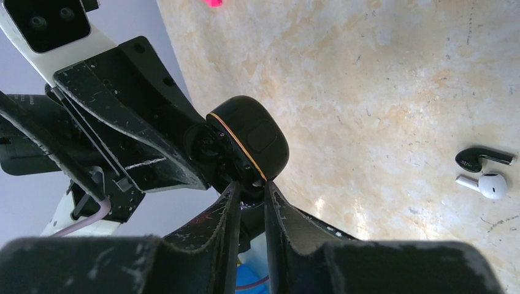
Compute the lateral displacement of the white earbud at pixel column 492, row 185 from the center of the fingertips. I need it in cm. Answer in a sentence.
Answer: The horizontal offset in the image from the tool tip to the white earbud at pixel column 492, row 185 is 17 centimetres to the right.
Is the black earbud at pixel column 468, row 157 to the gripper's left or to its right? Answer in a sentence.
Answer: The side of the gripper that the black earbud at pixel column 468, row 157 is on is the right.
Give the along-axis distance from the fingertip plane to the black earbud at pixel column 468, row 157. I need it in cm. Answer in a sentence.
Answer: The gripper's remaining advance to be level with the black earbud at pixel column 468, row 157 is 4 centimetres.
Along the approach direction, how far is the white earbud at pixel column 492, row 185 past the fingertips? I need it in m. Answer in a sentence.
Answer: The white earbud at pixel column 492, row 185 lies ahead of the gripper tips, along the gripper axis, by 0.02 metres.
